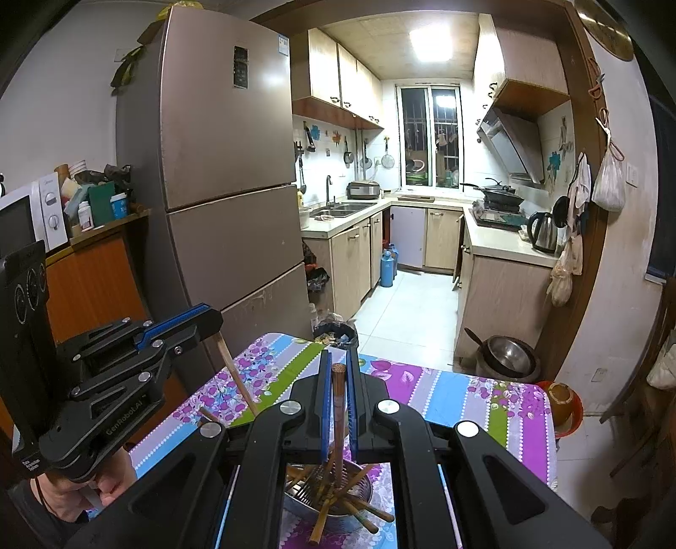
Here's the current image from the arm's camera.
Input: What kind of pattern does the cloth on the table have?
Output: Colourful stripes and flowers
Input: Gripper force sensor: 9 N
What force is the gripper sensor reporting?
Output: 9 N
Input: Check whether the tall fridge near (228, 169) lies at a greater depth than the floral-clothed table near (444, 397). Write 1 for yes and 0 for no.
Output: 1
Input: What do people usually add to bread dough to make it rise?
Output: Yeast
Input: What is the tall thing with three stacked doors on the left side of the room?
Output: It is a refrigerator.
Input: Pick the farther one: the steel basin near (509, 355) or the spot near (292, 505).
Output: Out of the steel basin near (509, 355) and the spot near (292, 505), the one further from the camera is the steel basin.
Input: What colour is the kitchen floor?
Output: The kitchen floor is white.
